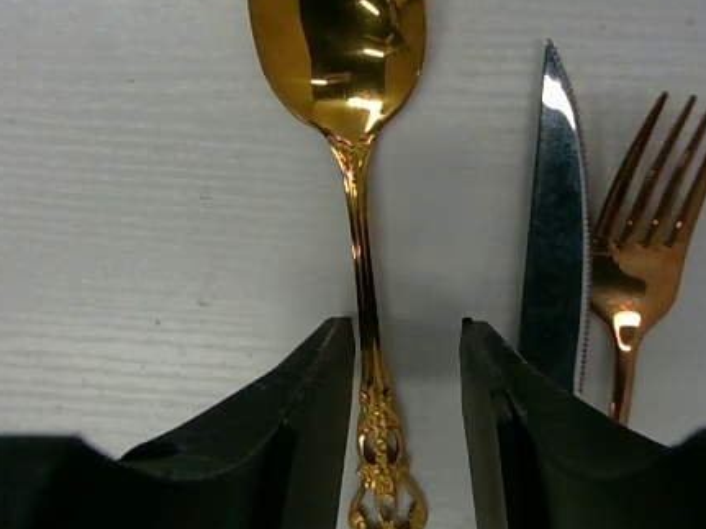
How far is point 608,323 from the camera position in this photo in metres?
0.150

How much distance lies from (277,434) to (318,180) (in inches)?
2.89

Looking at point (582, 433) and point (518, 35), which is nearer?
point (582, 433)

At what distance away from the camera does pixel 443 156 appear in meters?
0.141

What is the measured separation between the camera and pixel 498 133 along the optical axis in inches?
5.49

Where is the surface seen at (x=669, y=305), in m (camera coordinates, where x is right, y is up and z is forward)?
(0.075, -0.010, 0.148)

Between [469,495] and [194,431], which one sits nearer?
[194,431]

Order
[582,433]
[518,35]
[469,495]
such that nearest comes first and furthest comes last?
[582,433]
[518,35]
[469,495]

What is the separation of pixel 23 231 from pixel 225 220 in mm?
45

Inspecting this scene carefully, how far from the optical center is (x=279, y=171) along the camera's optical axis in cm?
14.3

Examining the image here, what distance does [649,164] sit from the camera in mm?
140

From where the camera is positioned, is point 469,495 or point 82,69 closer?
point 82,69

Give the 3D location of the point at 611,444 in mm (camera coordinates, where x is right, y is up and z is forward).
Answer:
(30, -21, 74)

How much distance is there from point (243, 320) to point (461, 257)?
53 mm

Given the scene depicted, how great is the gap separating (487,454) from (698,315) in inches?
3.90

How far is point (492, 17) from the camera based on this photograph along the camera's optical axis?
132 mm

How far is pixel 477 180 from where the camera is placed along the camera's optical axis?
143mm

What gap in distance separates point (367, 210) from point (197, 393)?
0.061m

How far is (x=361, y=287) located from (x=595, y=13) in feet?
0.257

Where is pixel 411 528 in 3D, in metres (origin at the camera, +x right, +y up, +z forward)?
(0.016, -0.069, 0.171)

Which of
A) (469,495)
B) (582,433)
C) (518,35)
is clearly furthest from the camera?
(469,495)

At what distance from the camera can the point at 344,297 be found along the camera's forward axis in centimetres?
15.2

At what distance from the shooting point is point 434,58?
0.443 ft
